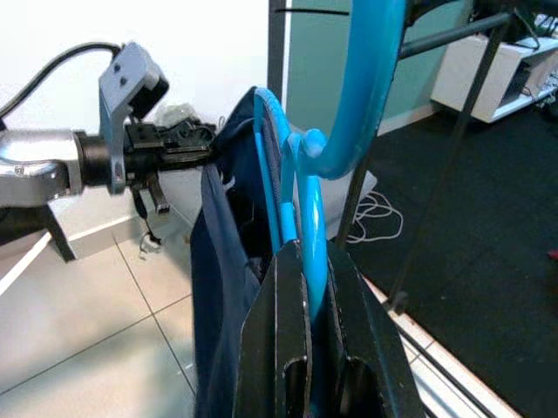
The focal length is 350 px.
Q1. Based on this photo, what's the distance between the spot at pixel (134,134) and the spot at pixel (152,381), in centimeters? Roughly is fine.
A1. 86 cm

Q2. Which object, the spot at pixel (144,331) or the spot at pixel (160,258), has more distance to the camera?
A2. the spot at pixel (160,258)

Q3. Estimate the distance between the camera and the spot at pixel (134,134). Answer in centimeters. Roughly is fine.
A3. 28 cm

